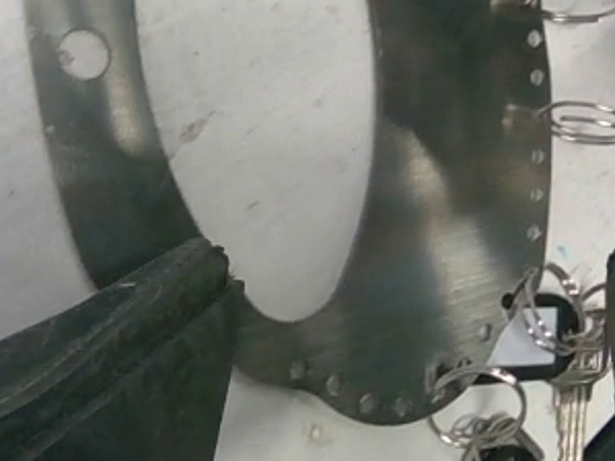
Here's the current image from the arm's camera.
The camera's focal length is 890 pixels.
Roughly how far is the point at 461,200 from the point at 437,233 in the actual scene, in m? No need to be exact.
0.01 m
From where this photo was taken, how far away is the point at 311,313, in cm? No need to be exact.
19 cm
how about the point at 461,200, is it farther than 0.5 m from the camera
no
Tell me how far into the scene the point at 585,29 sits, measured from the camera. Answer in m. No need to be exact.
0.23 m
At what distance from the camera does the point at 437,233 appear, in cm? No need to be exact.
21 cm
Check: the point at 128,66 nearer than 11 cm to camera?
no
